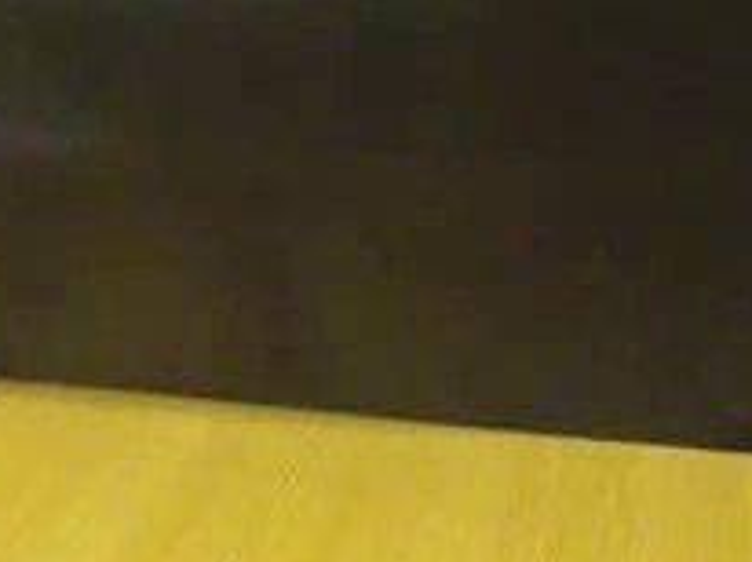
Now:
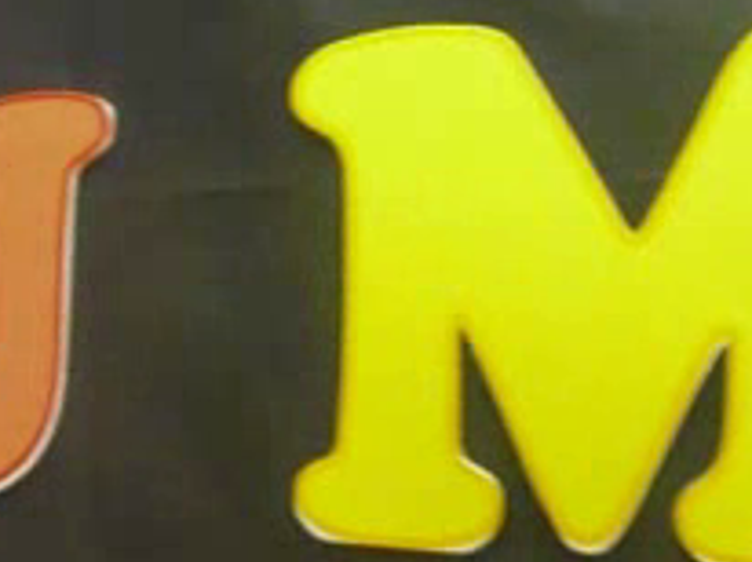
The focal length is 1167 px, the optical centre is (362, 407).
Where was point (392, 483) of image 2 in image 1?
out of view
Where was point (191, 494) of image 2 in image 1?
out of view
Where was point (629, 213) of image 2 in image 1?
out of view
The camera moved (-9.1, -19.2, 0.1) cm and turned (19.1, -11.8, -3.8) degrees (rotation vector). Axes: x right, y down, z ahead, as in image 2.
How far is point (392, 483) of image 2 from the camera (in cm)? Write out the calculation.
In image 1: out of view, so can't triangulate
Depth by eye: about 58.7 cm
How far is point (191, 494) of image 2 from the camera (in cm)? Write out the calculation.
In image 1: out of view, so can't triangulate
Depth by eye: about 64.1 cm
